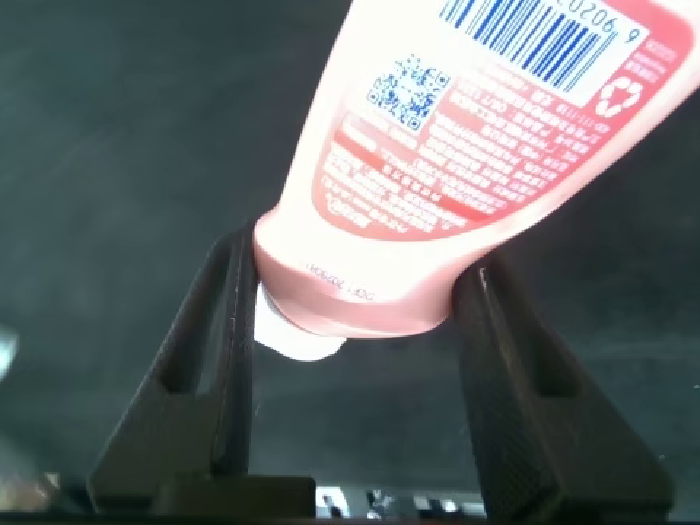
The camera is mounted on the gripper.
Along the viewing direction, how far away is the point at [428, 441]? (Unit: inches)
10.9 inches
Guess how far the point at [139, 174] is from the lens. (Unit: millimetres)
187 millimetres
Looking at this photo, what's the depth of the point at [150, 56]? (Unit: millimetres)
152 millimetres
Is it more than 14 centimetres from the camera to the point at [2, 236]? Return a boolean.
true
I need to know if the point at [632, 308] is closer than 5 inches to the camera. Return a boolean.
false
